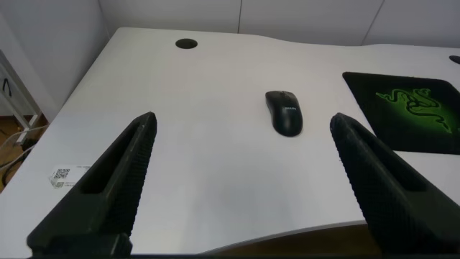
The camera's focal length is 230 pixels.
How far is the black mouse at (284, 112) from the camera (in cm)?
41.1
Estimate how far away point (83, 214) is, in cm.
6.7
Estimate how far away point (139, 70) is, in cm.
50.7
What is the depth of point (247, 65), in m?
0.552
